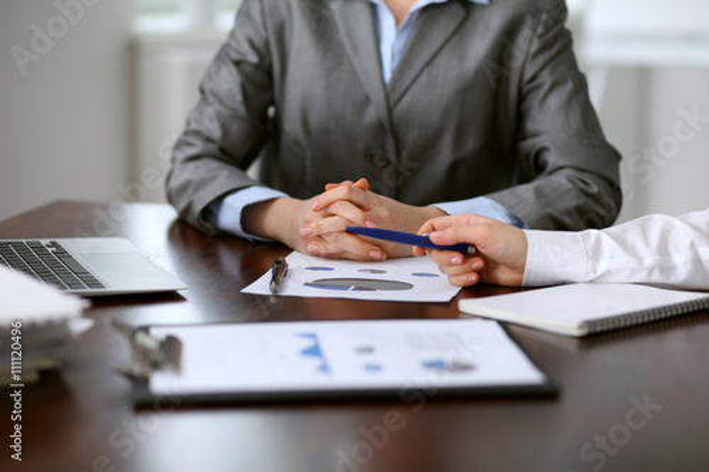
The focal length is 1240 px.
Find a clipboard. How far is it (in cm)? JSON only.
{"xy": [332, 362], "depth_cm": 92.5}
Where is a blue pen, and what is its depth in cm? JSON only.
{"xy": [409, 238], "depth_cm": 121.2}
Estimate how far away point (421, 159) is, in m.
1.683
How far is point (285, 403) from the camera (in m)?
0.885
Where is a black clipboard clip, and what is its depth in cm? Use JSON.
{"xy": [148, 352], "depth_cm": 91.3}
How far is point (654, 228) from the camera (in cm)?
122.6
